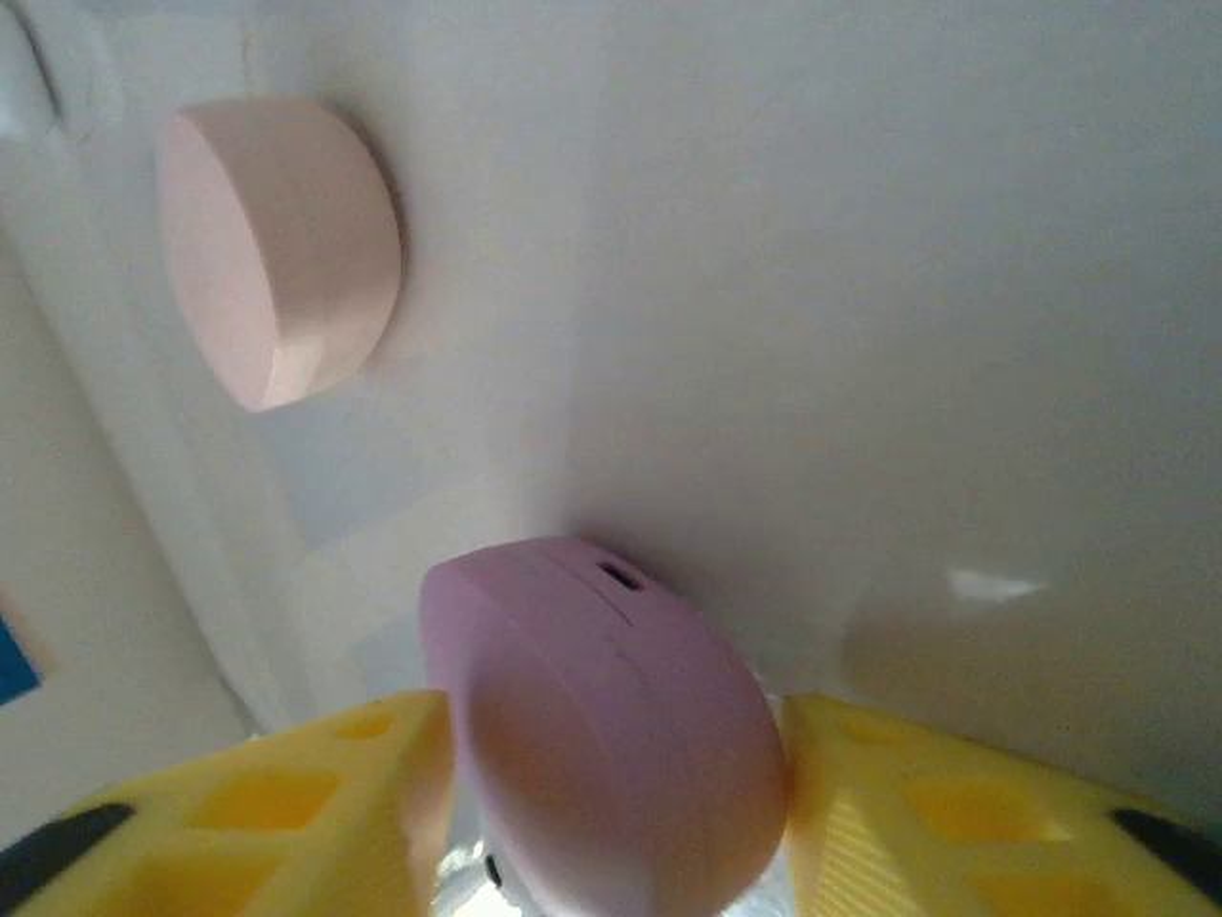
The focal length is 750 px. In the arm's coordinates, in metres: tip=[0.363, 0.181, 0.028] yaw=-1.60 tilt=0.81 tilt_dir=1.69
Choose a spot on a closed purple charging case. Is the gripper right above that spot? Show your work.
Closed purple charging case: pixel (602, 726)
Going straight down, the gripper lands at: (618, 726)
Offset right in the image ≈ 0.007 m (measured in the arm's xy plane; from this camera angle, the point appears left of the landing spot)
Offset up in the image ≈ 0.015 m
Image right, in the arm's axes = (cos(yaw), sin(yaw)) = (cos(-1.60), sin(-1.60)) = (-0.029, -1.000)
Image up, in the arm's axes = (-sin(yaw), cos(yaw)) = (1.000, -0.029)
Move = offset right · image right + offset up · image up = 0.007 · (-0.029, -1.000) + 0.015 · (1.000, -0.029) = (0.015, -0.007) m
Goal = tip + move = (0.363, 0.181) + (0.015, -0.007) = (0.378, 0.174) m
Length of the move = √(0.015² + (-0.007)²) = 0.017 m
Lined up (within 0.02 m)? 0.017 < 0.02, so yes
